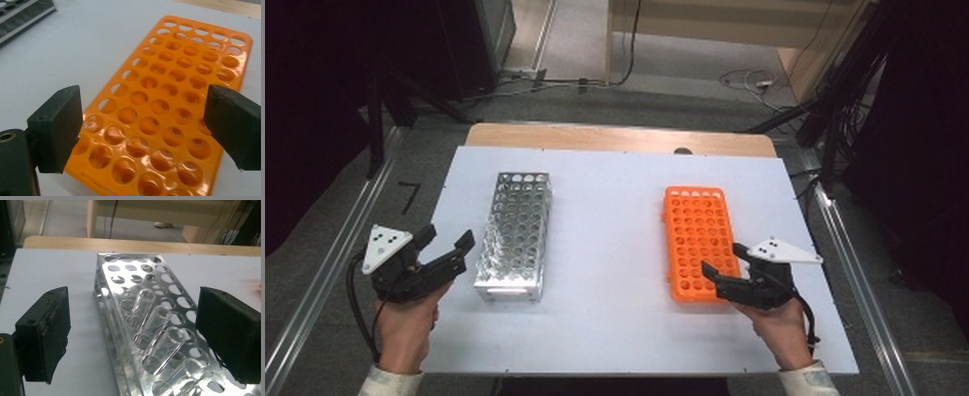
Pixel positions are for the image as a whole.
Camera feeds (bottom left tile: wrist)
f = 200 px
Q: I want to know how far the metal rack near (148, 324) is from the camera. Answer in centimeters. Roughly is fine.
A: ~20 cm.
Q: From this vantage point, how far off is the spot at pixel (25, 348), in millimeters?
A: ~64 mm.
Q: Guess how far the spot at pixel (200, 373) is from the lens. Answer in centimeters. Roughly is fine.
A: ~17 cm.
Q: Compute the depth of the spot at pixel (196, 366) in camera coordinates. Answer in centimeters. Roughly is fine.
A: ~18 cm.
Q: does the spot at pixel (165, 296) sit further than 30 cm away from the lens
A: No.
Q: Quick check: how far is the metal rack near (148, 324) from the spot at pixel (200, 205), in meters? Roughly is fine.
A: ~1.64 m.
